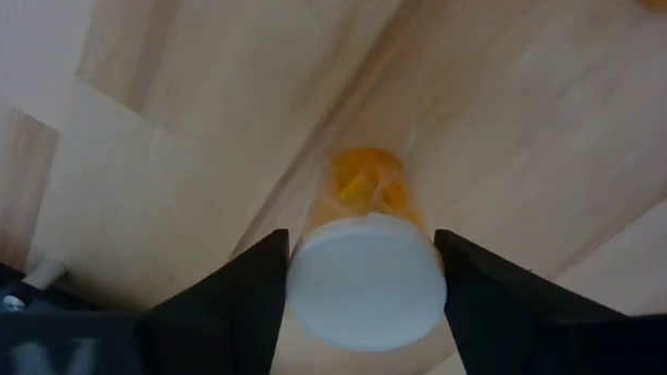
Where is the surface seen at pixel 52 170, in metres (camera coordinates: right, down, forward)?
(-0.134, -0.008, 0.165)

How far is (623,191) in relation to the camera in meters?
0.15

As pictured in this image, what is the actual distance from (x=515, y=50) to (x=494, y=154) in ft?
0.14

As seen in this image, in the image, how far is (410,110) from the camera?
0.458ft

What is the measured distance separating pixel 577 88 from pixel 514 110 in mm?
23

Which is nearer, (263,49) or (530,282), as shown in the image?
(530,282)

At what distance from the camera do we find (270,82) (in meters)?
0.14

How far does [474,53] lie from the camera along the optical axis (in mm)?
128

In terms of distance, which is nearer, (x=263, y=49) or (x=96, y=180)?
(x=263, y=49)

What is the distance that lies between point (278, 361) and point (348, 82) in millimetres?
178

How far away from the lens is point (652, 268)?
16.7 cm

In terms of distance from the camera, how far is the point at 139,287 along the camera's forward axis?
19.8cm

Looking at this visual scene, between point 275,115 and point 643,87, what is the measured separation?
0.14m

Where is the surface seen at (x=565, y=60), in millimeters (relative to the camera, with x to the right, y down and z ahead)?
(85, -46, 127)

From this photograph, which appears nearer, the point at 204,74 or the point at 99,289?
the point at 204,74

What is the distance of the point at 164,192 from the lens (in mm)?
166

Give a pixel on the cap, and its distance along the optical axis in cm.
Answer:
(362, 315), 9.8 cm

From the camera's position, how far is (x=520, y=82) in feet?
0.43
